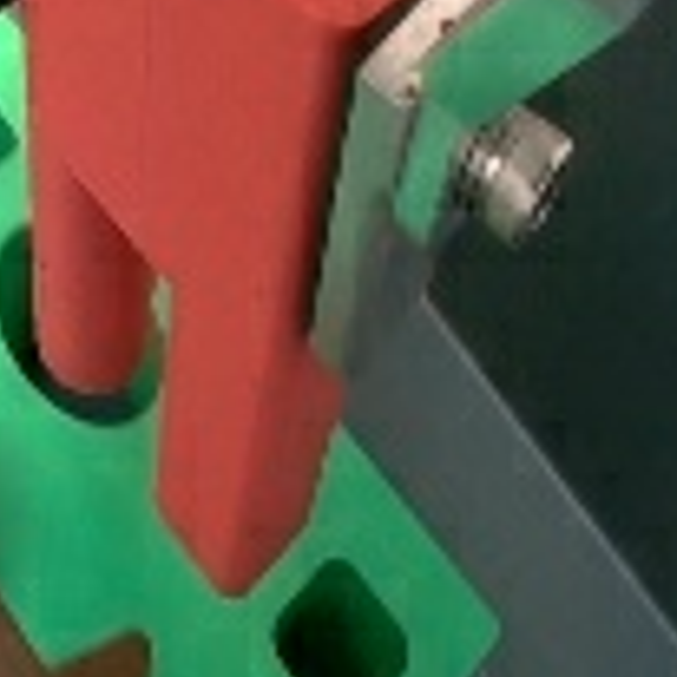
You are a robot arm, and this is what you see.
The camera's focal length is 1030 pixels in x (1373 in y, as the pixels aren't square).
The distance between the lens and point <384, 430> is 33.2 cm.
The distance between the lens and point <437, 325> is 35.3 cm.
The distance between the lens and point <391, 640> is 25.8 cm.
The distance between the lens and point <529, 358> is 33.6 cm.
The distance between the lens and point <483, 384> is 34.7 cm.
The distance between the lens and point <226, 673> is 23.8 cm.
